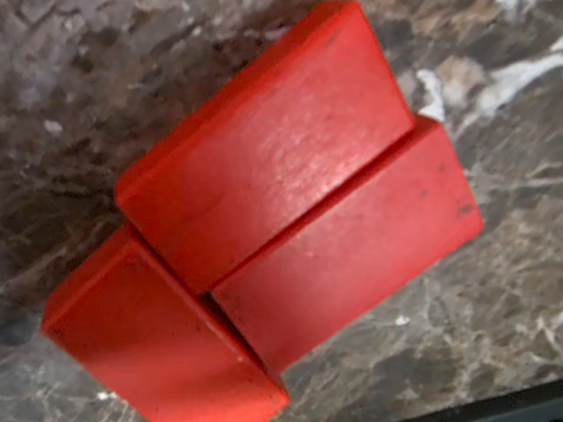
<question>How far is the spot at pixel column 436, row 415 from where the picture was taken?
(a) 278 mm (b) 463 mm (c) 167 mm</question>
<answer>(c)</answer>
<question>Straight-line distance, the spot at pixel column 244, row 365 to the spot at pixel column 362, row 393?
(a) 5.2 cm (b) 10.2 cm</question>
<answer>(a)</answer>
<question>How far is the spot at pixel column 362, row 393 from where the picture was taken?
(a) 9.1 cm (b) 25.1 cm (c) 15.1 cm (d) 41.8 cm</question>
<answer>(c)</answer>
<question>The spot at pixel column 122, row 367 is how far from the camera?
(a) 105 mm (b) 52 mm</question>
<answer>(a)</answer>
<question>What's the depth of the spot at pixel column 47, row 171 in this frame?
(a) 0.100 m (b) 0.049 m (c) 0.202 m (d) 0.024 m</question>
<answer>(a)</answer>
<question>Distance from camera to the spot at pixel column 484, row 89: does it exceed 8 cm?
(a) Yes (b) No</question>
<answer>(a)</answer>
